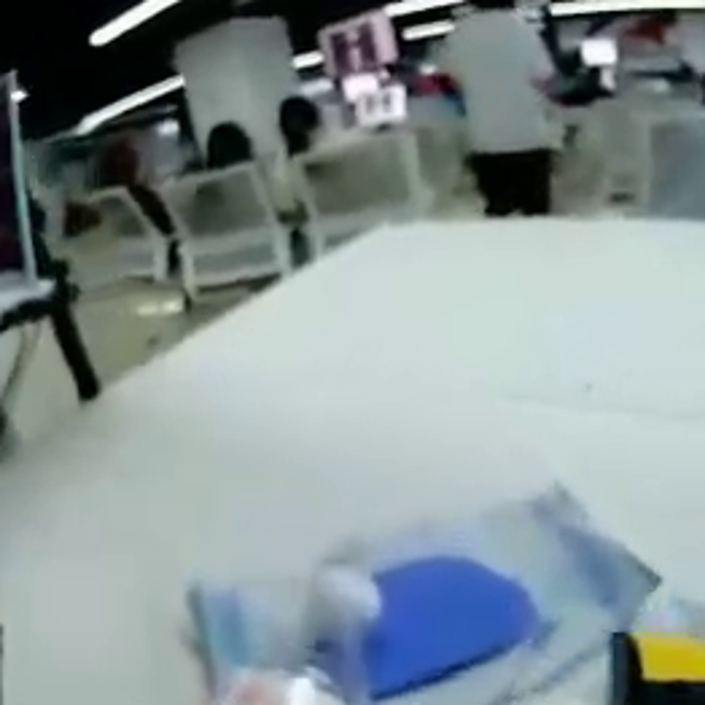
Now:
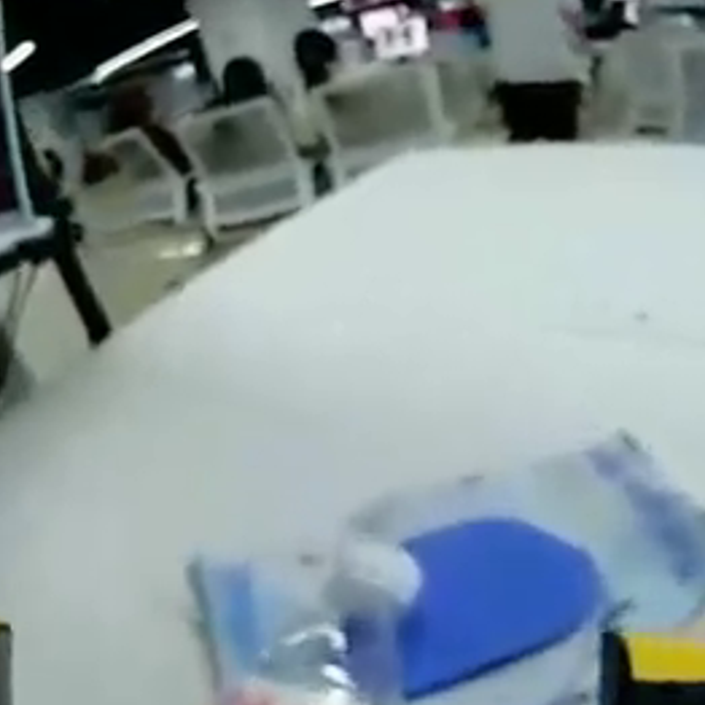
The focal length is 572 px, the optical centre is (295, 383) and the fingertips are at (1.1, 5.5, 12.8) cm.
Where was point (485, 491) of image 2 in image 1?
[440, 532]
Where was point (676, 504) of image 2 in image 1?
[602, 545]
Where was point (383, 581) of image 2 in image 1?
[353, 603]
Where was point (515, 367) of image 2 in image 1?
[472, 429]
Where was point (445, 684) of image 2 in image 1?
[403, 688]
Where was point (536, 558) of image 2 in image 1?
[480, 588]
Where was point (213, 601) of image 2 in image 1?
[210, 620]
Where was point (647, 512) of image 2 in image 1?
[576, 551]
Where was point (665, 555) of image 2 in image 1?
[590, 586]
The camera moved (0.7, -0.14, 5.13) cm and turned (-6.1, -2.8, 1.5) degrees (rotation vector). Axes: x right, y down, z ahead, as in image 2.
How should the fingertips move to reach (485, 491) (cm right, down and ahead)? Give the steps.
In image 1: (440, 532)
Lens distortion: too large to triangulate
Depth ≈ 25.3 cm
Right of the camera ≈ 8.8 cm
Down from the camera ≈ 5.0 cm
Offset = (right, down, depth) − fingertips = (8.8, 5.0, 25.3) − (1.1, 5.5, 12.8) = (7.7, -0.5, 12.5) cm
Between the fingers? no
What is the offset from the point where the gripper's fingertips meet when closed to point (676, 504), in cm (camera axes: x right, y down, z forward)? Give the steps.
In image 1: (602, 545)
Lens distortion: too large to triangulate
Depth ≈ 19.8 cm
Right of the camera ≈ 16.0 cm
Down from the camera ≈ 5.1 cm
Offset = (right, down, depth) − fingertips = (16.0, 5.1, 19.8) − (1.1, 5.5, 12.8) = (14.9, -0.4, 7.0) cm
Between the fingers? no
